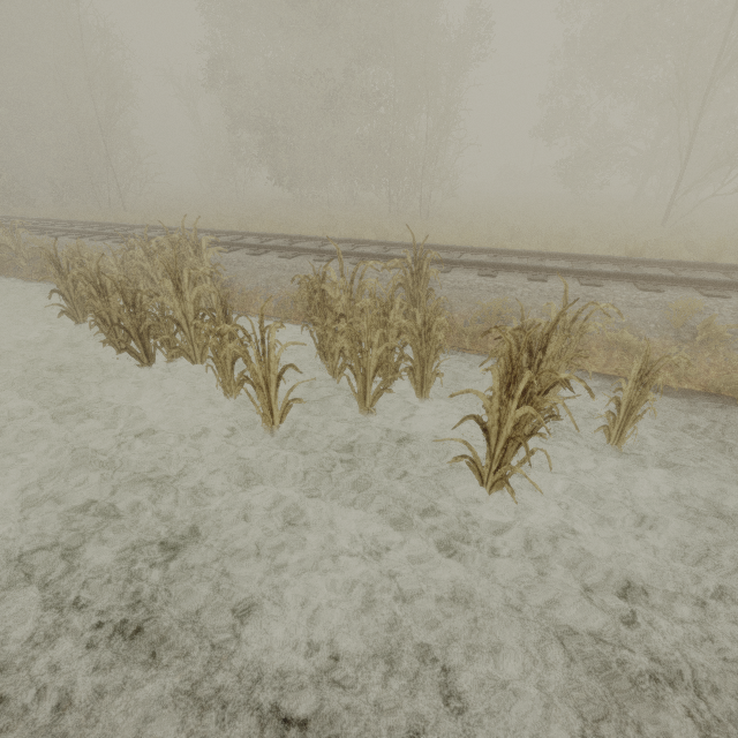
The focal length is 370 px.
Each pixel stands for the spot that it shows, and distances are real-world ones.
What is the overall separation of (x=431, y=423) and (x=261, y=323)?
2.50m

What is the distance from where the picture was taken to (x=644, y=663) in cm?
253

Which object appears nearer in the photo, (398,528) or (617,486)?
(398,528)

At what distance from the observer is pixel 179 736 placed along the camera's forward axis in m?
2.20

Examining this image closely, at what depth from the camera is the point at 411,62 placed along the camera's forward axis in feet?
62.5

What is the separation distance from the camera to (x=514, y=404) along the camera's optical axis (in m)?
2.96

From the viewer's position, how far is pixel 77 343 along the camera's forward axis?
284 inches

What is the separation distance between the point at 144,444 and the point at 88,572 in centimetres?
171

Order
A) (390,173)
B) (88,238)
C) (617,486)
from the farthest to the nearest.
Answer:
(390,173) → (88,238) → (617,486)

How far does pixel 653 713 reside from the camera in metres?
2.30

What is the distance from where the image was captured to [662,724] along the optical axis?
2248mm

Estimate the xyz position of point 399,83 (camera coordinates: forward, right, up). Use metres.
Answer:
(20.45, 1.69, 15.82)

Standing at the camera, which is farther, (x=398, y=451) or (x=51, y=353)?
(x=51, y=353)

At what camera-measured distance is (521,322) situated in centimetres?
461

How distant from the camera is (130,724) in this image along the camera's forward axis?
88.4 inches

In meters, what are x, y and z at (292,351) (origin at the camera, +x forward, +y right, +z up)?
(6.80, -1.41, 0.33)

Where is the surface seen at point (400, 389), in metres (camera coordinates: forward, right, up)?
(5.60, 0.48, -0.31)

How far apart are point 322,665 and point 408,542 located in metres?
1.16

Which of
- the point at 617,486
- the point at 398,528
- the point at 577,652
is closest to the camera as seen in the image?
the point at 577,652

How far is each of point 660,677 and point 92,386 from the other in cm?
731

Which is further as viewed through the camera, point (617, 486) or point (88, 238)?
point (88, 238)

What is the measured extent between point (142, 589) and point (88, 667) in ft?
1.75
